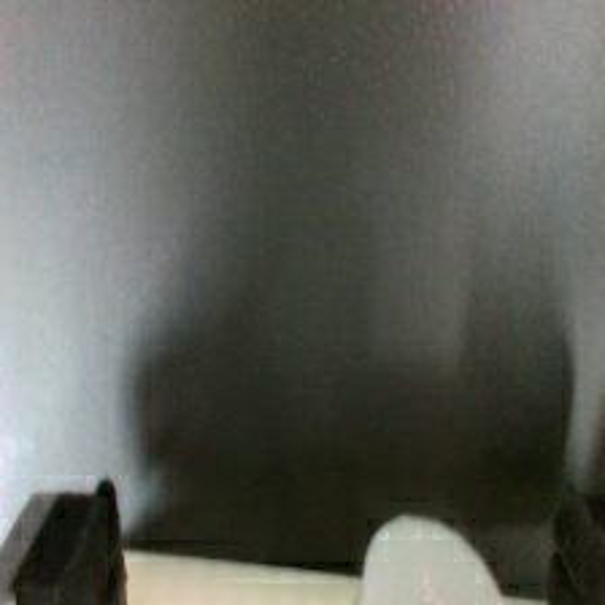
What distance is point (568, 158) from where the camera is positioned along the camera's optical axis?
78mm

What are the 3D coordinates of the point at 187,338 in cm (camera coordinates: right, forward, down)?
(-2.4, 8.5, 0.5)

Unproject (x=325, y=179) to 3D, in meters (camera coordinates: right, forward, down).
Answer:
(0.003, 0.078, -0.012)

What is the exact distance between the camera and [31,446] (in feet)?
0.295

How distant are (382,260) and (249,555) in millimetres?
48

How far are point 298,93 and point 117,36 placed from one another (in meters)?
0.031

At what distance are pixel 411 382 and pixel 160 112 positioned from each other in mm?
56

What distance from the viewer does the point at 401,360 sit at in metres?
0.086

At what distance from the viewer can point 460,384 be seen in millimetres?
88

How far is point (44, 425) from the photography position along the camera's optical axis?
8.9cm

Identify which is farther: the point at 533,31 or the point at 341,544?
the point at 341,544

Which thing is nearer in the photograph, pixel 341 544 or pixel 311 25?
pixel 311 25

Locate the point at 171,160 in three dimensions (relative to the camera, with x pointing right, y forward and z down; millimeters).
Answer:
(-25, 77, -14)

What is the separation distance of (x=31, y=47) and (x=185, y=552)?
6.4 cm

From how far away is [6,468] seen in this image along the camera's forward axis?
91 millimetres

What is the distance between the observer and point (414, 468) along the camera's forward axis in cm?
9.2

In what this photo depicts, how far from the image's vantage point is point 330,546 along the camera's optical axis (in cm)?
9.6

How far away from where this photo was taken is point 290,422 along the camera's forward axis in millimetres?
89

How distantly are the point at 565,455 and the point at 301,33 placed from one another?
0.242 ft
